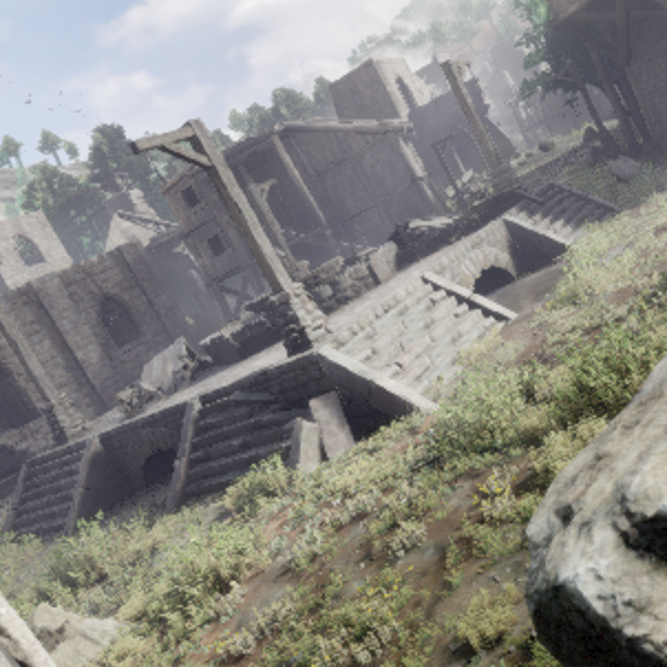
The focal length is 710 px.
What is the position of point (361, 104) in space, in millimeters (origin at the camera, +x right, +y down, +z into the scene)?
(2085, -16677, 50699)

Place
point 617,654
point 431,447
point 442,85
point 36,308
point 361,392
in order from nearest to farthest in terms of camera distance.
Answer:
point 617,654 < point 431,447 < point 361,392 < point 36,308 < point 442,85

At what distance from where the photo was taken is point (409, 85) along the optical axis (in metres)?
52.8

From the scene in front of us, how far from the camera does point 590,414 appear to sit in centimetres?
815

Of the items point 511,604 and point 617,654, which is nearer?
point 617,654

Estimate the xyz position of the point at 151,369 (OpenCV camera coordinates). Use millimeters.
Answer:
(-4954, 925, 21767)

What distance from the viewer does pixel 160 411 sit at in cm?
1656

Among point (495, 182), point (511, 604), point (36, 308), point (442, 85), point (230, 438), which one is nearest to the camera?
point (511, 604)

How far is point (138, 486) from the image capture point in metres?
18.5

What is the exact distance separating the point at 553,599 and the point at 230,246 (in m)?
37.2

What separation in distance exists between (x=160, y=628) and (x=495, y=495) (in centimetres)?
433

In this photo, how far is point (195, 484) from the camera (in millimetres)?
14697

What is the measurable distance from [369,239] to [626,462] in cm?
3616

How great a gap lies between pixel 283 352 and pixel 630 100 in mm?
23665

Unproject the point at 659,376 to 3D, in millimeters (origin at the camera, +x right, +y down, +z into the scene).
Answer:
(1839, 251, 3767)

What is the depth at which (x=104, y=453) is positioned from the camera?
1869 centimetres

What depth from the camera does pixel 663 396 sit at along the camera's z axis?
341 centimetres

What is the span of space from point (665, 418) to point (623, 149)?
1307 inches

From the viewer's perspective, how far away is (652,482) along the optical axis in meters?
2.60

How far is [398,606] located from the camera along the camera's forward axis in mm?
6768

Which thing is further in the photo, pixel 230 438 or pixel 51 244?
pixel 51 244

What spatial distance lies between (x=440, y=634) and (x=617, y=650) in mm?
3832

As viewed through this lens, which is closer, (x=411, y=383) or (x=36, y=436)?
(x=411, y=383)
